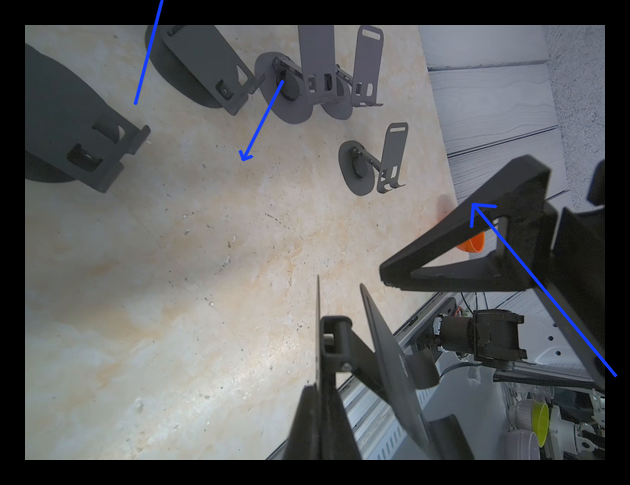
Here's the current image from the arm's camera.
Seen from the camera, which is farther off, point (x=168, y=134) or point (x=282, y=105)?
point (x=282, y=105)
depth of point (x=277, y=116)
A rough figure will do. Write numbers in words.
thirty centimetres
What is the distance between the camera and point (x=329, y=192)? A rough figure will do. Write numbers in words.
thirty-five centimetres
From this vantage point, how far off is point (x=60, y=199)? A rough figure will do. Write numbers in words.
seventeen centimetres
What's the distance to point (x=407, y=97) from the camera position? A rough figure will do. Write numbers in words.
fifty-five centimetres
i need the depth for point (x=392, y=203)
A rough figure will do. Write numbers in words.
forty-five centimetres
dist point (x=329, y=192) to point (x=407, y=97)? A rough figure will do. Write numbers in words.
thirty-five centimetres
